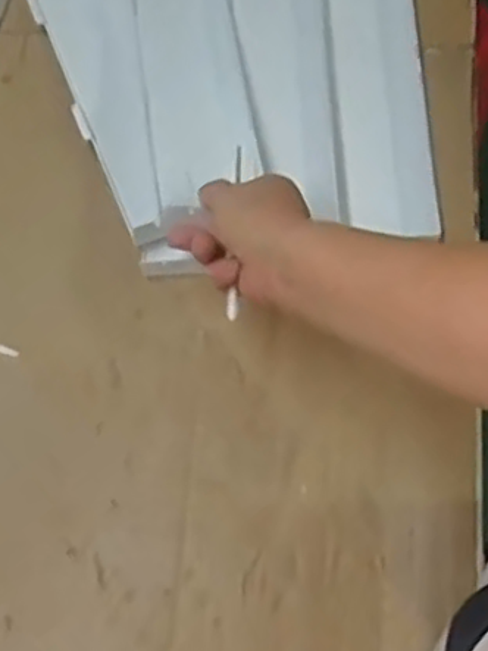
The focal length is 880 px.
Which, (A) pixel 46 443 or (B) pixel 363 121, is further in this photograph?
(B) pixel 363 121

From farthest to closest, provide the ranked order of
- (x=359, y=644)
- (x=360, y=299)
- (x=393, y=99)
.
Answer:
(x=393, y=99) → (x=359, y=644) → (x=360, y=299)

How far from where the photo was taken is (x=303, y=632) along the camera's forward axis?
593mm

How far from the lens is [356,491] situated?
615 mm

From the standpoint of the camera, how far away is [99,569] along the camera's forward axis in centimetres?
60.4

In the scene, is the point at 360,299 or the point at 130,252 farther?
the point at 130,252

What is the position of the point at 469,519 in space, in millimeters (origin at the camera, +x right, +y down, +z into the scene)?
(155, 133, 598)

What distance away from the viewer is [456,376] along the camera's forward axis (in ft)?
1.395

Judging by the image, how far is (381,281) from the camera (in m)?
0.453

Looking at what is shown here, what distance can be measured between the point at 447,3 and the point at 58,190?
372 mm

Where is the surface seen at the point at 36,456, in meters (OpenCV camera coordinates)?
(-0.147, 0.093, 0.629)

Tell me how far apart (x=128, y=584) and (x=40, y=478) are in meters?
0.097

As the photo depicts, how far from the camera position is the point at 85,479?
62.4cm

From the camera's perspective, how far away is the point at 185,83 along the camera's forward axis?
0.685 m

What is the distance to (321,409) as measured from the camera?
0.635 meters

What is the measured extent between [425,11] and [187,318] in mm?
342

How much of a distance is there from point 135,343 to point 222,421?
0.089 m

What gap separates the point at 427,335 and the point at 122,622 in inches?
12.04

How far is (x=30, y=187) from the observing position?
0.716 m

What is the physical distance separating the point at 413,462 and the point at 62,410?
254mm

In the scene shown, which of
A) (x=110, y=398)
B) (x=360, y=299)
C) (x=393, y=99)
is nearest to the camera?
(x=360, y=299)

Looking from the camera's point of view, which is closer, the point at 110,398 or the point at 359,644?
the point at 359,644

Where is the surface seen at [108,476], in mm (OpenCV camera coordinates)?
(-96, 107, 626)
